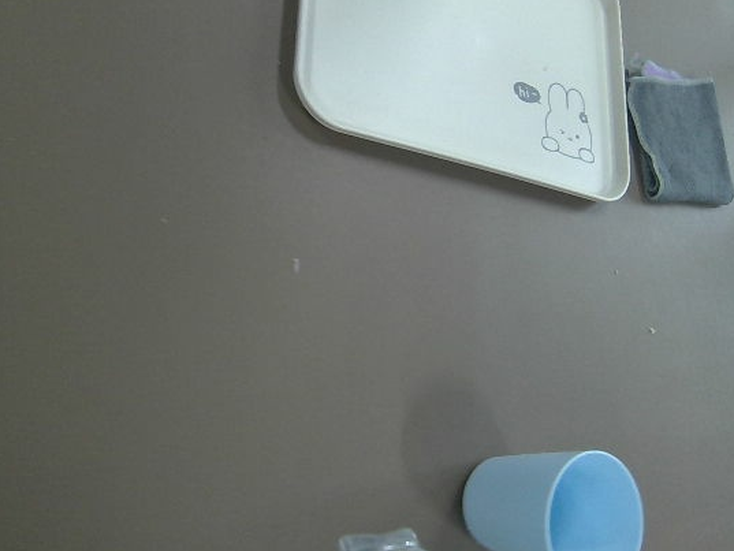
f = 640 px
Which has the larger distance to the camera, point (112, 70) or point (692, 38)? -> point (692, 38)
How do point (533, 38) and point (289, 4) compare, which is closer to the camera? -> point (289, 4)
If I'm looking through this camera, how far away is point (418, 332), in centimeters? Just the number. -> 41.6
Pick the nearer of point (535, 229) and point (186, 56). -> point (186, 56)
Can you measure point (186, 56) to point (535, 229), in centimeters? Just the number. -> 27.8
